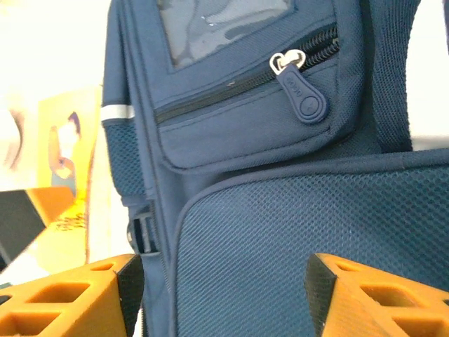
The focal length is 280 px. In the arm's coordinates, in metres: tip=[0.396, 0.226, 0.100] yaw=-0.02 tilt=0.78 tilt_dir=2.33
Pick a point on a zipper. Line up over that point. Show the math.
Zipper: pixel (320, 47)
Where the gripper would land: (271, 247)
Gap right in the image ≈ 0.023 m
Gap up in the image ≈ 0.084 m
Image right, in the arm's axes = (cos(yaw), sin(yaw)) = (cos(-0.02), sin(-0.02)) = (1.000, -0.020)
Image up, in the arm's axes = (-sin(yaw), cos(yaw)) = (0.020, 1.000)
Move = gap right × image right + gap up × image up = 0.023 × (1.000, -0.020) + 0.084 × (0.020, 1.000) = (0.025, 0.084) m
New position = tip + move = (0.396, 0.226) + (0.025, 0.084) = (0.421, 0.310) m
Length of the move = √(0.025² + 0.084²) = 0.088 m
Lined up before the move (within 0.02 m)? 0.088 ≥ 0.02, so no
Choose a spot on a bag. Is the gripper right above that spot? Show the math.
Bag: pixel (250, 168)
Where the gripper would land: (271, 247)
Gap right in the image ≈ -0.015 m
Gap up in the image ≈ 0.036 m
Image right, in the arm's axes = (cos(yaw), sin(yaw)) = (cos(-0.02), sin(-0.02)) = (1.000, -0.020)
Image up, in the arm's axes = (-sin(yaw), cos(yaw)) = (0.020, 1.000)
Move = gap right × image right + gap up × image up = -0.015 × (1.000, -0.020) + 0.036 × (0.020, 1.000) = (-0.014, 0.036) m
New position = tip + move = (0.396, 0.226) + (-0.014, 0.036) = (0.382, 0.262) m
Length of the move = √((-0.014)² + 0.036²) = 0.039 m
Lined up (within 0.02 m)? 0.039 ≥ 0.02, so no
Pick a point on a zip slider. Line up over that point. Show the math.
Zip slider: pixel (309, 103)
Where the gripper would land: (271, 247)
Gap right in the image ≈ 0.020 m
Gap up in the image ≈ 0.061 m
Image right, in the arm's axes = (cos(yaw), sin(yaw)) = (cos(-0.02), sin(-0.02)) = (1.000, -0.020)
Image up, in the arm's axes = (-sin(yaw), cos(yaw)) = (0.020, 1.000)
Move = gap right × image right + gap up × image up = 0.020 × (1.000, -0.020) + 0.061 × (0.020, 1.000) = (0.021, 0.061) m
New position = tip + move = (0.396, 0.226) + (0.021, 0.061) = (0.417, 0.287) m
Length of the move = √(0.021² + 0.061²) = 0.065 m
Lined up before the move (within 0.02 m)? 0.065 ≥ 0.02, so no
